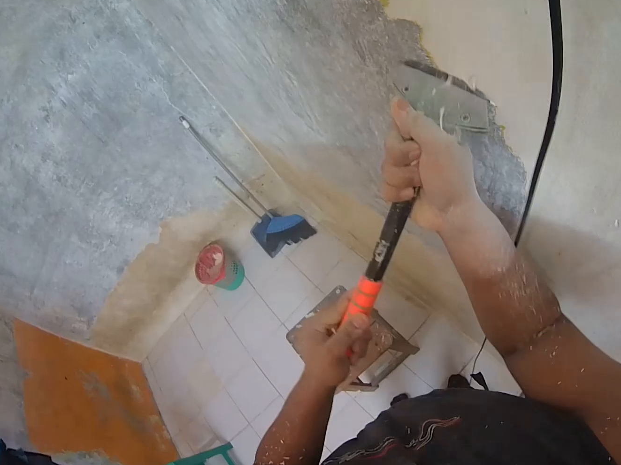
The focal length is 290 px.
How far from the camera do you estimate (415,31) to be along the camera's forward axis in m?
0.19

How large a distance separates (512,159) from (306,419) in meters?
0.37

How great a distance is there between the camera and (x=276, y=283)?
180.3 cm

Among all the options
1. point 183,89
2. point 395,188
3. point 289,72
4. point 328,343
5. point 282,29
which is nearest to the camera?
point 395,188

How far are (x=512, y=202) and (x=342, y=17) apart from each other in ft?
0.89

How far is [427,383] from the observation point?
1.17 m

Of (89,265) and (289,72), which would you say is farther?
(89,265)

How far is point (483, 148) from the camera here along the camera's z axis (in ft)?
0.79

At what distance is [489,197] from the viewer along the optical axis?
293 millimetres

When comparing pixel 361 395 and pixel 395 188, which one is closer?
pixel 395 188

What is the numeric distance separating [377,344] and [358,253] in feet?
2.69

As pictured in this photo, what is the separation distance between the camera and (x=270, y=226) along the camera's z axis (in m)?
1.88

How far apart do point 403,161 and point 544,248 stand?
22.5cm

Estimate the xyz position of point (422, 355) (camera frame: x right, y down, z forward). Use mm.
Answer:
(528, 609, 1239)

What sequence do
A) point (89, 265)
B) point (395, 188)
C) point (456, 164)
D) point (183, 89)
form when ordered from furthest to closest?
point (89, 265), point (183, 89), point (395, 188), point (456, 164)

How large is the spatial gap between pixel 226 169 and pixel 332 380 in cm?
154.9

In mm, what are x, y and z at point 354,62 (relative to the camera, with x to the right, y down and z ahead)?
(47, -199, 292)

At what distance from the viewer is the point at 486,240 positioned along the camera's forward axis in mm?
220

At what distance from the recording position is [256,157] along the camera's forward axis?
1.69 metres

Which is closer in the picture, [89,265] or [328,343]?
[328,343]

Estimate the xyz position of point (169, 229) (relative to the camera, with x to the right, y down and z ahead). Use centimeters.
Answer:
(-87.8, -1.1, 164.8)

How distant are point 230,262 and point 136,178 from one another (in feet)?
2.69

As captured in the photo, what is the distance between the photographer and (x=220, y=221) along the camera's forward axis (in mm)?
1828
